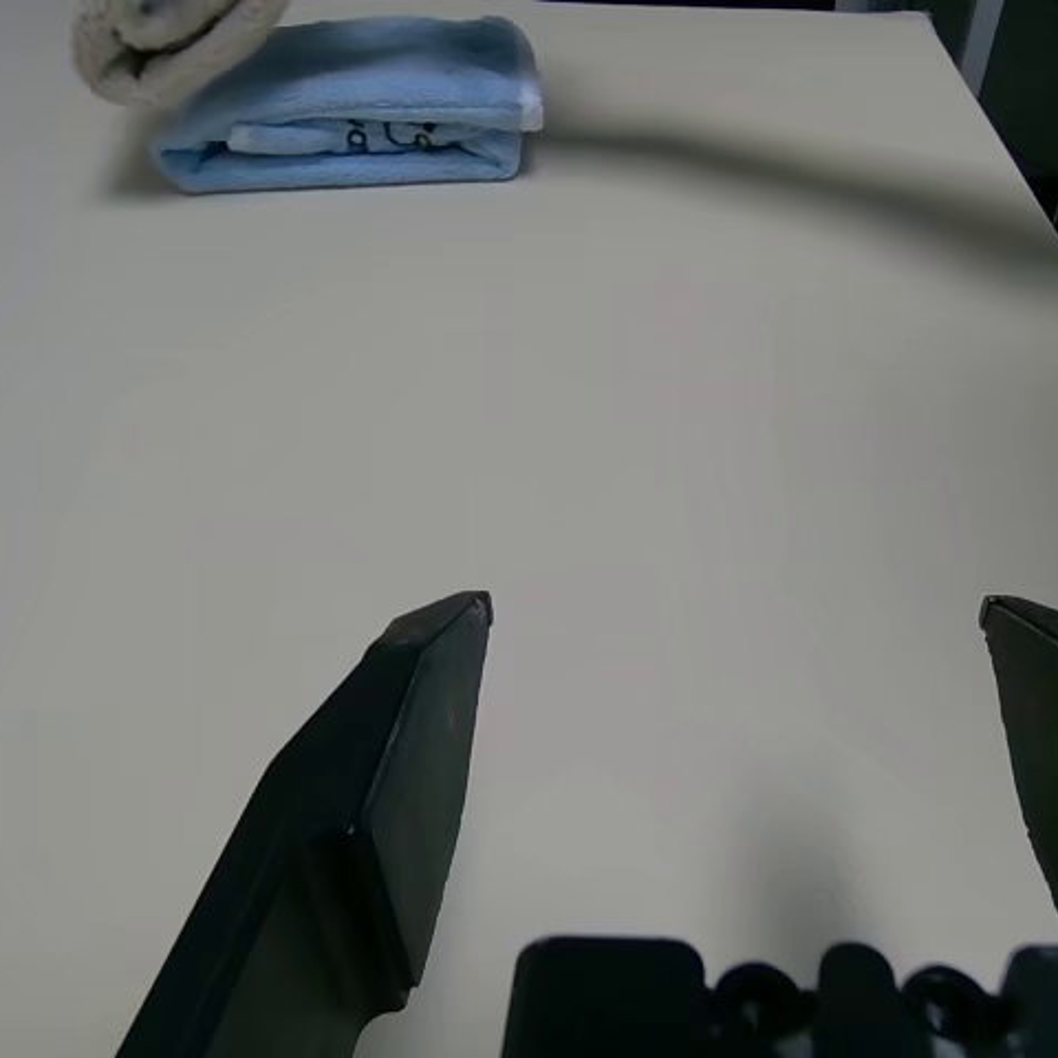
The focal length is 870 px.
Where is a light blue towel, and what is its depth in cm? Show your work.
Pixel: (369, 100)
Edges: (179, 110), (538, 94)
Size in the image = √((538 − 179)² + (110 − 94)²) = 359 px
Real size ≈ 16.8 cm
Distance from the camera = focal length × real size ÷ size in the image = 870 × 16.8 ÷ 359 = 40.7 cm
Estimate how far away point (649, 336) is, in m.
0.323
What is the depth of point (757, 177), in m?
0.431
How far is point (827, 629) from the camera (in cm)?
22.4
